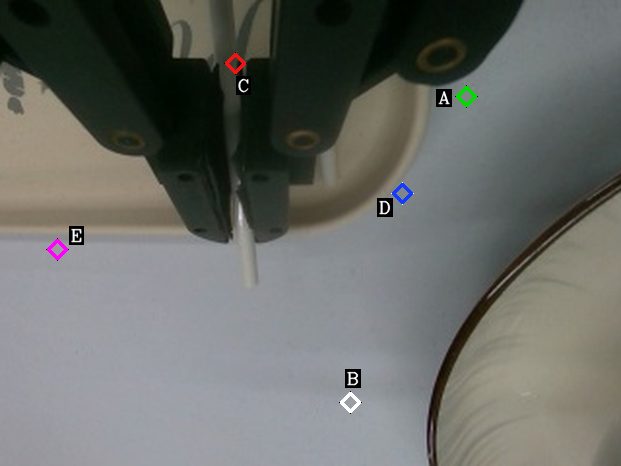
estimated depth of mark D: 0.121 metres.
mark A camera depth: 0.106 metres.
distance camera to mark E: 0.164 metres.
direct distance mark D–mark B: 0.086 metres.
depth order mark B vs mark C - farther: Mark B.
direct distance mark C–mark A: 0.058 metres.
